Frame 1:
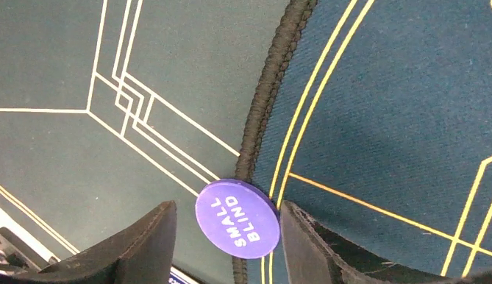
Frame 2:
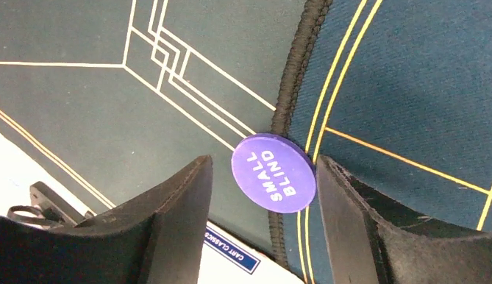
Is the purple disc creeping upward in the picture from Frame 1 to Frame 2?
yes
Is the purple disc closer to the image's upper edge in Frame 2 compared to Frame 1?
yes
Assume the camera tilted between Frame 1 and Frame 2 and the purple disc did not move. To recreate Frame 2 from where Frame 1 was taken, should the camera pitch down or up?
down
